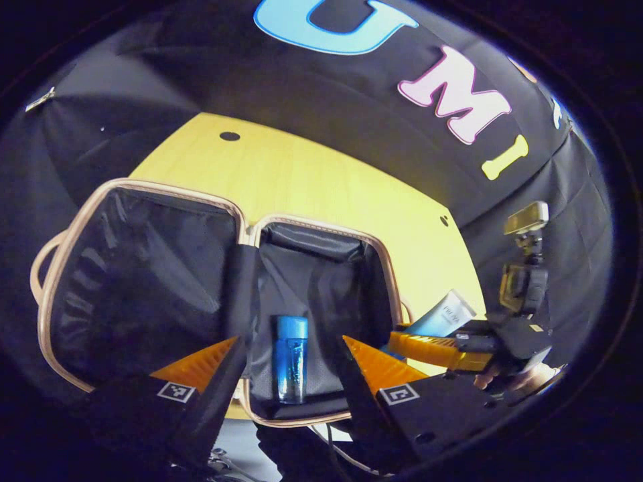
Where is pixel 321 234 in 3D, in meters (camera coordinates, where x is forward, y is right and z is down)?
(0.336, 0.000, -0.011)

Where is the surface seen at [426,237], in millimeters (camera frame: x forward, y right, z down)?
(643, 339, -12)

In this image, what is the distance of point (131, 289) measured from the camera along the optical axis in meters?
0.168

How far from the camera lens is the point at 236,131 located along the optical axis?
50.0 cm

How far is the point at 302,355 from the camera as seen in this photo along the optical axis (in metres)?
0.238

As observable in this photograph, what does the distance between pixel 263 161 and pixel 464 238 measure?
1117mm

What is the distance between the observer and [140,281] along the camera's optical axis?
0.179 m

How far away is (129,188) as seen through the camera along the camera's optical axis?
206mm

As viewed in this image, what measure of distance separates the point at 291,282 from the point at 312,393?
190 millimetres

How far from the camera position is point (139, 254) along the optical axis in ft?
0.629

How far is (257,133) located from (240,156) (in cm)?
14.8

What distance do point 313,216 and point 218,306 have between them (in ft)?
0.967

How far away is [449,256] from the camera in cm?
67.5

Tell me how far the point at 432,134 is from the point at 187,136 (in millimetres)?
660

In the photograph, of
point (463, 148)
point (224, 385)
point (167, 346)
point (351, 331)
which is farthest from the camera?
point (463, 148)

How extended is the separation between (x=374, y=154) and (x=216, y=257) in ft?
1.829

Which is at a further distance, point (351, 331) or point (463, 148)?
point (463, 148)

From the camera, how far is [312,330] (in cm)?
28.4

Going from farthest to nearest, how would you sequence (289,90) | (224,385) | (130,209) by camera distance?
(289,90) → (130,209) → (224,385)

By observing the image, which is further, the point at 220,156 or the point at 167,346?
the point at 220,156

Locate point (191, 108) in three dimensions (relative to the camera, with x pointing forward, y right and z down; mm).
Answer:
(389, -328, -407)

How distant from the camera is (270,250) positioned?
0.321 metres

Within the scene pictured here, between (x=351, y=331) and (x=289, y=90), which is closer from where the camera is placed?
(x=351, y=331)
